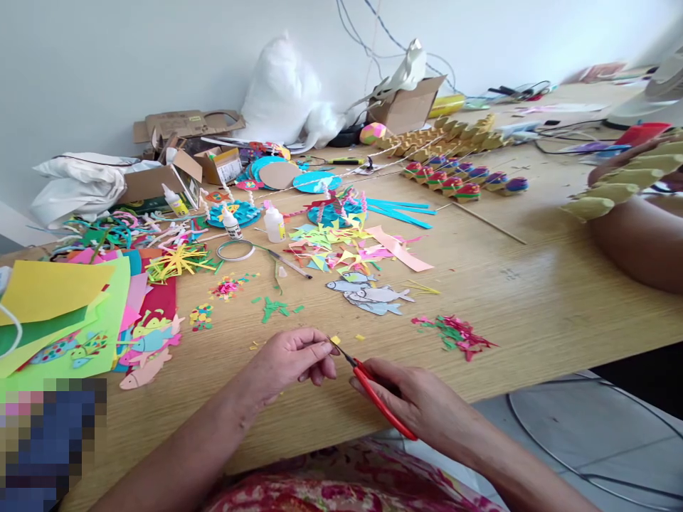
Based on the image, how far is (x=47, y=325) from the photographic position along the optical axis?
0.825 feet

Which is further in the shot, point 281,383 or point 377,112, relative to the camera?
point 377,112

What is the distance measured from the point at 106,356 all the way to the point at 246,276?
0.28m

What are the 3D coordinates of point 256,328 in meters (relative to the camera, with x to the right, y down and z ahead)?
(-0.129, 0.154, 0.330)

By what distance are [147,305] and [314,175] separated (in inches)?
27.25

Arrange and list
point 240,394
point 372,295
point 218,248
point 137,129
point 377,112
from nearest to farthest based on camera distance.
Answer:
point 240,394 → point 372,295 → point 218,248 → point 137,129 → point 377,112

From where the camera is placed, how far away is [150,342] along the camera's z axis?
0.28 metres

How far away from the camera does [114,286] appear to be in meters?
0.34

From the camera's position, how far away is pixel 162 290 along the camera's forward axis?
1.166 ft

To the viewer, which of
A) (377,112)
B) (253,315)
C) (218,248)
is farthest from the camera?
(377,112)

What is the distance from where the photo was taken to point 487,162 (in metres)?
0.85

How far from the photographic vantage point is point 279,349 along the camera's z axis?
0.22m

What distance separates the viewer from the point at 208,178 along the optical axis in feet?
2.38

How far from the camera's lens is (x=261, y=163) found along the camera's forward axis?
0.71m

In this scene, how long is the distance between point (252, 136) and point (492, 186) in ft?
2.60

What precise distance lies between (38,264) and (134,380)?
1.425 feet

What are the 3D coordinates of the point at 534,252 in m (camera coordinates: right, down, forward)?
(0.317, -0.009, 0.532)

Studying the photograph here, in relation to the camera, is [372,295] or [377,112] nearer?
[372,295]

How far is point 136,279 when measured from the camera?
0.36m

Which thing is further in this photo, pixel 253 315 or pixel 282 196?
pixel 282 196

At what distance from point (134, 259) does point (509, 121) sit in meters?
1.46

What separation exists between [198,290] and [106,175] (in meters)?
0.44

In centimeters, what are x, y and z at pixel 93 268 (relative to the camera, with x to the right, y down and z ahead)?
(-54.0, 3.9, 34.8)
